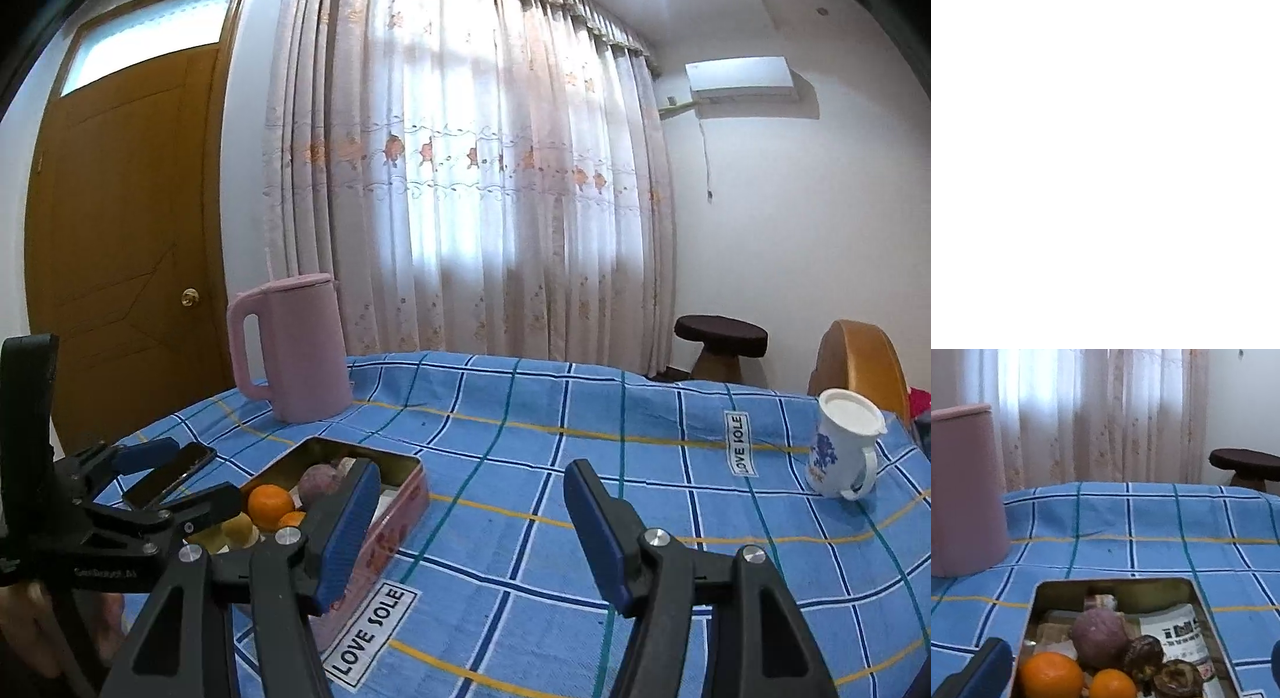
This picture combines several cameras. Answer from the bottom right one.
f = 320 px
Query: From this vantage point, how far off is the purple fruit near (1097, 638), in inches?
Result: ~8.8 inches
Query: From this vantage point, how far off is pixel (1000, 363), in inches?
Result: ~39.3 inches
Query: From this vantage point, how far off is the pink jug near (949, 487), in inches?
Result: ~13.8 inches
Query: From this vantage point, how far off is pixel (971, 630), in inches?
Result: ~11.2 inches
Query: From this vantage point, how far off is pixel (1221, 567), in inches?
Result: ~15.2 inches
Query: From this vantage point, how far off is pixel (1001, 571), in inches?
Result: ~15.3 inches
